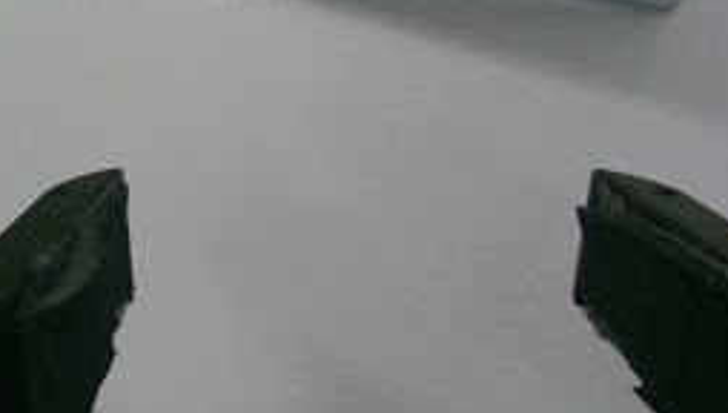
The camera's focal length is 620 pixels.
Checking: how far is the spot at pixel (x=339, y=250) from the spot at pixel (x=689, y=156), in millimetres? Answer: The distance is about 112 mm.
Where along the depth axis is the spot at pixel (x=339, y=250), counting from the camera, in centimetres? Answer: Around 20.1 cm.
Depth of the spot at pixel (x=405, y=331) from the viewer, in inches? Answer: I'd estimate 7.3 in.
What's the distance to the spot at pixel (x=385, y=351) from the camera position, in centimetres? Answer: Maybe 18.4 cm.
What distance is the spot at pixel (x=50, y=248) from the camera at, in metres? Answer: 0.073 m or so.
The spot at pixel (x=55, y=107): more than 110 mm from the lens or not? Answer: yes
